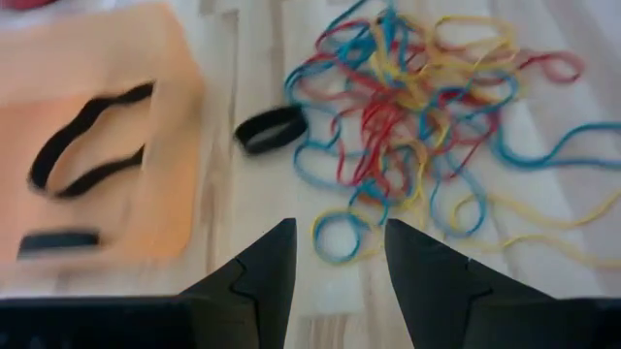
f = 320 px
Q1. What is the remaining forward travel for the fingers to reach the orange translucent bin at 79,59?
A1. approx. 18.7 cm

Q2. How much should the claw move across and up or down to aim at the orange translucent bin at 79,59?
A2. 21.1 cm left and 6.0 cm up

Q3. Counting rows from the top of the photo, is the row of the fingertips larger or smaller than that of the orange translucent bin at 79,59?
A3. larger

